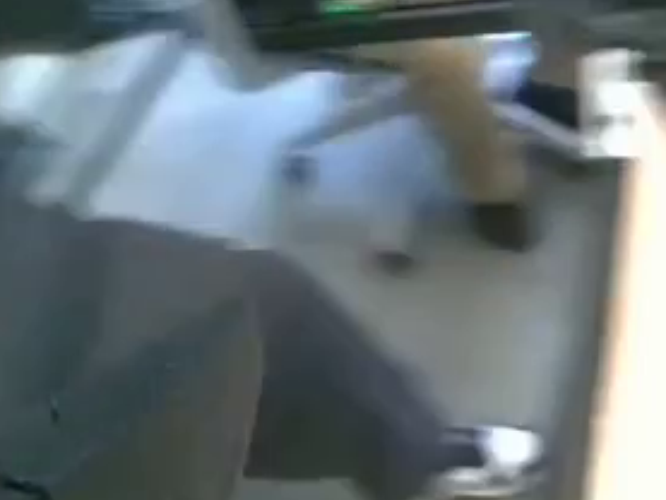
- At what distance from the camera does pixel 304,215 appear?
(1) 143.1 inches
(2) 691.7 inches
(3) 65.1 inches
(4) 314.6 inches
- (3)
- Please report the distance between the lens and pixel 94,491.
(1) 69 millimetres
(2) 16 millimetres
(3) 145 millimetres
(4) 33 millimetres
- (1)
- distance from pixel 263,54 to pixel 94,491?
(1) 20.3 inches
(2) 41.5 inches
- (1)
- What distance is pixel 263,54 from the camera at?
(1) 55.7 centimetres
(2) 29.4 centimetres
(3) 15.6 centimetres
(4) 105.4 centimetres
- (1)
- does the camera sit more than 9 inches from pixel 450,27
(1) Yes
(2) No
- (1)
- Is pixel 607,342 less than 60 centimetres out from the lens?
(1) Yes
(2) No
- (1)
